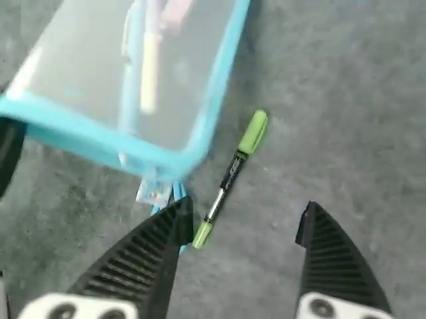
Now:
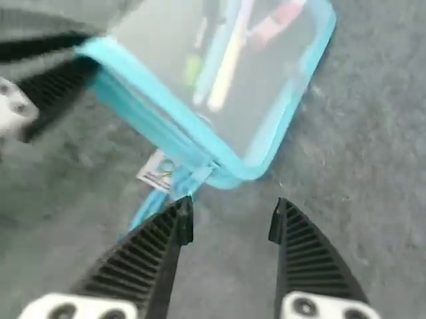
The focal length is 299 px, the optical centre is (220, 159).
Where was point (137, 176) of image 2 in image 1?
[137, 198]
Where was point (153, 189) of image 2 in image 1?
[153, 206]
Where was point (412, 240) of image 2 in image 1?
[410, 187]
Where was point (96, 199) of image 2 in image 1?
[110, 225]
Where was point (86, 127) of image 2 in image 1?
[82, 168]
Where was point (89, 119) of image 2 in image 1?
[83, 161]
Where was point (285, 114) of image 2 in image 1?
moved
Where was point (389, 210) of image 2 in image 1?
[380, 164]
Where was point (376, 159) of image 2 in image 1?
[357, 118]
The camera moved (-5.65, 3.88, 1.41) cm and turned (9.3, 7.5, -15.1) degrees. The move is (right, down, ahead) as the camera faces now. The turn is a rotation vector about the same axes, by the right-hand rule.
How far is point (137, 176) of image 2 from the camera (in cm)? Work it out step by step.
In image 1: (137, 198)
Lens distortion: small
Corrected for the turn = (137, 198) rotated by (-9.3, -7.5, 15.1) degrees = (75, 221)
Disparity in x = 75 - 137 = -62 px
Pixels from centre = 75 - 220 = -145 px
Depth = (focal length * move right - pixels from centre * move ahead) / disparity = (299 * (-5.65) - (-145) * 1.41) / (-62) = (-1689.35 - (-204.45)) / (-62) = -1484.9 / (-62) = 24.0 cm
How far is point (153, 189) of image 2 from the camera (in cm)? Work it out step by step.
In image 1: (153, 206)
Lens distortion: small
Corrected for the turn = (153, 206) rotated by (-9.3, -7.5, 15.1) degrees = (90, 234)
Disparity in x = 90 - 153 = -63 px
Pixels from centre = 90 - 220 = -130 px
Depth = (focal length * move right - pixels from centre * move ahead) / disparity = (299 * (-5.65) - (-130) * 1.41) / (-63) = (-1689.35 - (-183.3)) / (-63) = -1506.05 / (-63) = 23.9 cm
